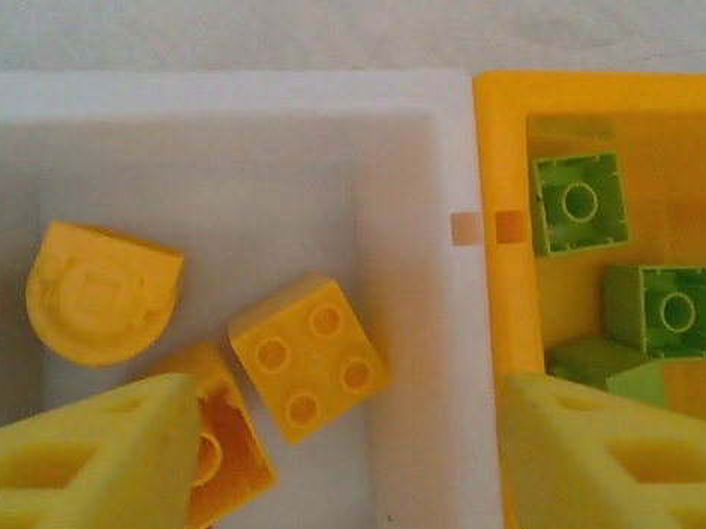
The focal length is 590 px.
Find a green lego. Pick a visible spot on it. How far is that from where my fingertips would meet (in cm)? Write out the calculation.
Where the fingertips would meet: at (348, 404), depth ≈ 9.3 cm
Green lego: at (663, 307), depth ≈ 19.2 cm
Ahead = object depth − fingertip depth = 19.2 − 9.3 = 9.9 cm
Right of the fingertips ≈ 10.4 cm
Down from the fingertips ≈ 0.6 cm
Distance = √(ahead² + right² + down²) = √(9.9² + 10.4² + 0.6²) = 14.4 cm
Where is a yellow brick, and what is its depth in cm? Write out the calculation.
Pixel: (303, 348)
Opposite edges: (257, 384), (358, 325)
Size in pixels = √((358 − 257)² + (384 − 325)²) = 117 px
Physical size ≈ 3.0 cm
Depth = focal length × physical size ÷ size in pixels = 590 × 3.0 ÷ 117 = 15.1 cm
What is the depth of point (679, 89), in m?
0.14
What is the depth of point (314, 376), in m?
0.15
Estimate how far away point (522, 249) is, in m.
0.13
